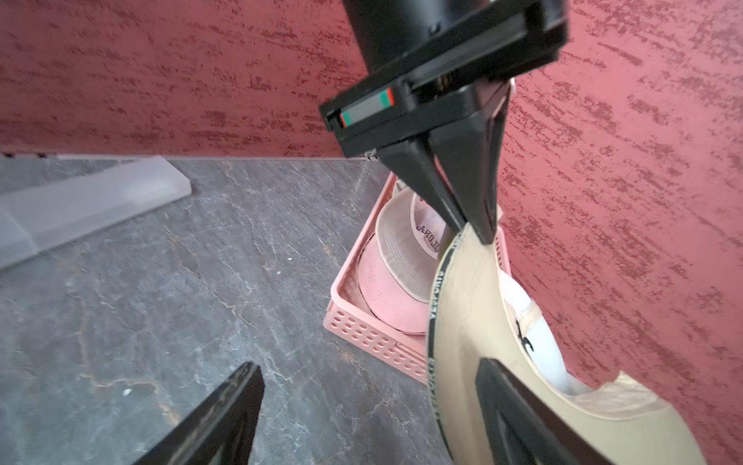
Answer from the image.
1. What depth would a depth sensor at the camera report for the brim at (411, 265)? Say it as you would aloud.
Forty-two centimetres
2. left or right of the jaws: the brim at (411, 265)
Right
3. how far to the pink basket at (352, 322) from the fingertips
Say it as you would aloud.
Twenty-two centimetres
